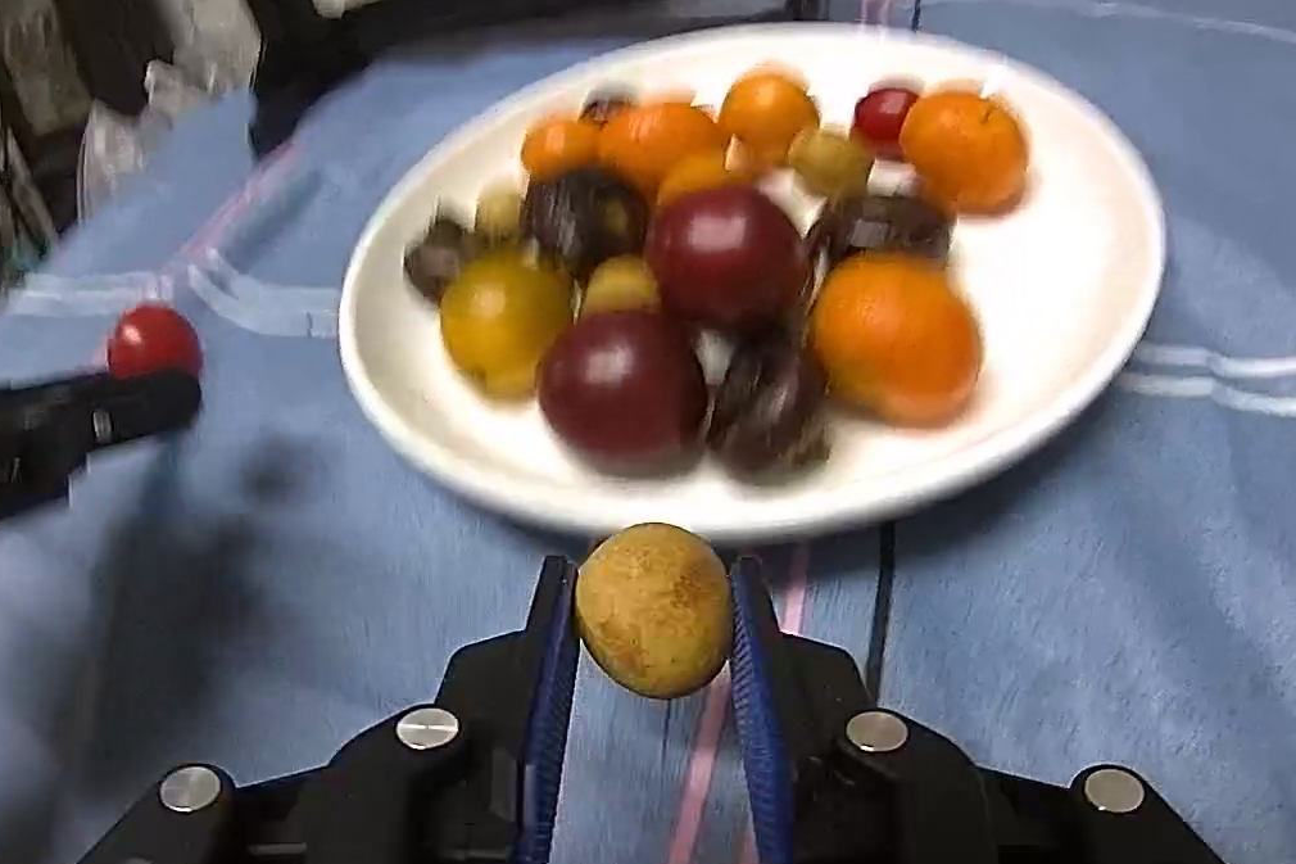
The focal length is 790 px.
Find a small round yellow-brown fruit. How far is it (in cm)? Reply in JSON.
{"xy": [653, 609], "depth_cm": 10.7}
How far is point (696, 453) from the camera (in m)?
0.19
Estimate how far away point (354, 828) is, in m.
0.06
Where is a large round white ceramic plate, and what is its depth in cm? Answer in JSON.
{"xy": [1074, 266], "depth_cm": 20.6}
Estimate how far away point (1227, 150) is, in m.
0.26
